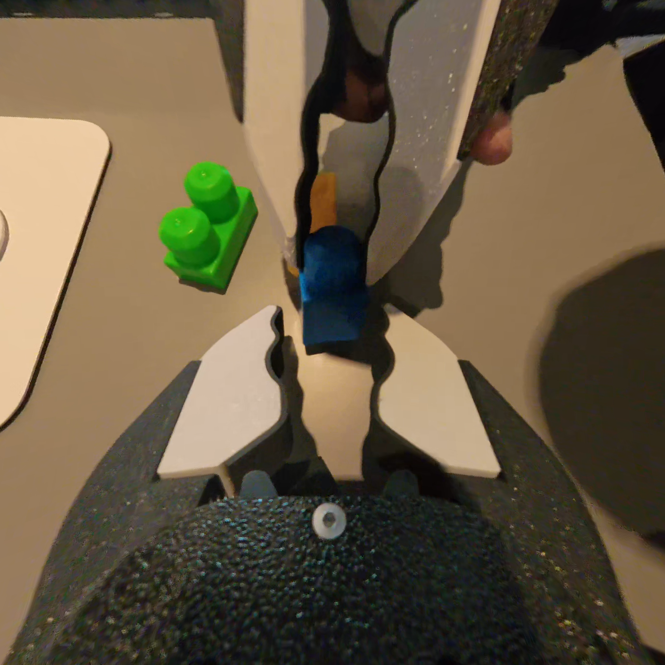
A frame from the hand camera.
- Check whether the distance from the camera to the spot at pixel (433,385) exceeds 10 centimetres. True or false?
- False.
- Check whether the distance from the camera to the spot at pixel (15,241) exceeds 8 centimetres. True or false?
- True.
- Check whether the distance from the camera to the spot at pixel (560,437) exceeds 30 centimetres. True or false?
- False.
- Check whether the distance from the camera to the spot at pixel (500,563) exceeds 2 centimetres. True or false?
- True.
